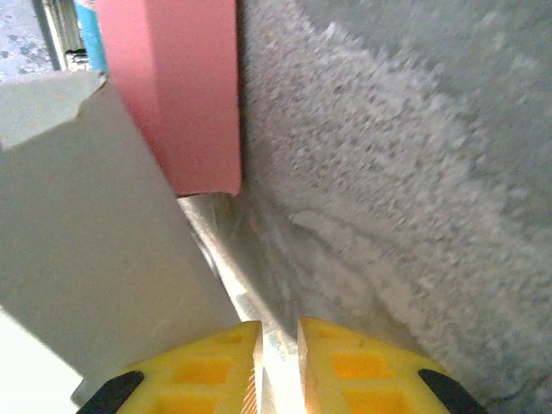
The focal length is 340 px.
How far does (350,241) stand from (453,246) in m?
0.029

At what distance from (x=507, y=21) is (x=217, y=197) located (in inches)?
5.75

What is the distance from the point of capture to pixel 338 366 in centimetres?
7.2

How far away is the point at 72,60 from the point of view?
34.9 cm

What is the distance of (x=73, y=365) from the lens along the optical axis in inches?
2.61

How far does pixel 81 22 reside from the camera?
25.2cm

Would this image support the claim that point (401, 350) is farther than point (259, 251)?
No

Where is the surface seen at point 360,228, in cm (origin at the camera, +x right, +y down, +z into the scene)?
(2.0, 0.5, 8.2)

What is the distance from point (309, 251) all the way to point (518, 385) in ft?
0.200

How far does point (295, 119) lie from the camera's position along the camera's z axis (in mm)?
95

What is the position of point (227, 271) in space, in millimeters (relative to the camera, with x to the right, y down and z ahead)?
(-28, 36, 192)

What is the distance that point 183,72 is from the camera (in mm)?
109

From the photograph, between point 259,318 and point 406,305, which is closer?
point 406,305

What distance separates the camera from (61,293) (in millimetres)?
64

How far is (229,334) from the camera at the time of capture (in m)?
0.081

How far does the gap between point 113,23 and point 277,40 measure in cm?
5.5

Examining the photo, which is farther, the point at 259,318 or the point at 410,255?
the point at 259,318

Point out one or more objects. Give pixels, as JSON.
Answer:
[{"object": "grey-white box panel", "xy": [86, 233]}]
